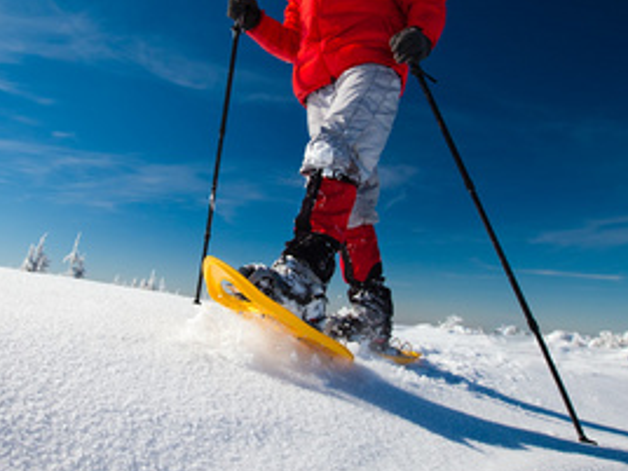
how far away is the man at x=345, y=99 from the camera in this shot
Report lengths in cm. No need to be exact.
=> Its depth is about 166 centimeters.
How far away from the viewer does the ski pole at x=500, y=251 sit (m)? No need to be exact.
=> I'd say 1.57 meters.
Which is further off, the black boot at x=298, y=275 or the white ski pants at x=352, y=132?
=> That would be the white ski pants.
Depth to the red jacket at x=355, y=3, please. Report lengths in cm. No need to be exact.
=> The camera is 181 centimeters from the red jacket at x=355, y=3.
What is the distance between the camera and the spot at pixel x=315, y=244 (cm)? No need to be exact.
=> Somewhere near 146 centimeters.
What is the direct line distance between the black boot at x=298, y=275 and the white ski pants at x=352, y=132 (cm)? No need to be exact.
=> roughly 52 centimeters
